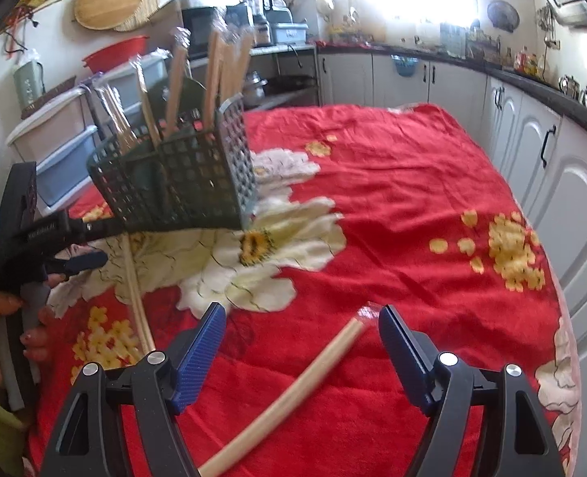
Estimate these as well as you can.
Can you tell how far the surface at (331,320) is from the camera? Roughly is fine.
16 cm
Please tell me the depth of the surface at (411,158) as seen from the camera. Roughly is fine.
30 cm
Of the two, the surface at (185,438) and the surface at (402,245), which is closest to the camera?
the surface at (185,438)
